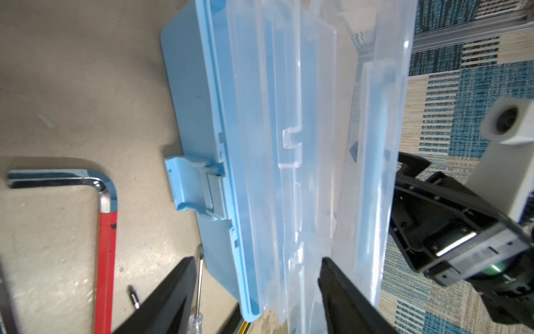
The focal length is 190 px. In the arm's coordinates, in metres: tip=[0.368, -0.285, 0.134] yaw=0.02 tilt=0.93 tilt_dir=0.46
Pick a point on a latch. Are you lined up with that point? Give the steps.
Latch: at (196, 185)
Going straight down, the gripper lands at: (153, 212)
Offset right in the image ≈ 0.020 m
Offset up in the image ≈ 0.026 m
Image right, in the arm's axes = (cos(yaw), sin(yaw)) = (cos(0.02), sin(0.02)) = (1.000, 0.020)
Image up, in the arm's axes = (-sin(yaw), cos(yaw)) = (-0.020, 1.000)
Move = offset right × image right + offset up × image up = 0.020 × (1.000, 0.020) + 0.026 × (-0.020, 1.000) = (0.019, 0.026) m
Target = tip + move = (0.368, -0.285) + (0.019, 0.026) = (0.387, -0.259) m
Length of the move = √(0.019² + 0.026²) = 0.032 m
Lined up (within 0.02 m)? 0.032 ≥ 0.02, so no
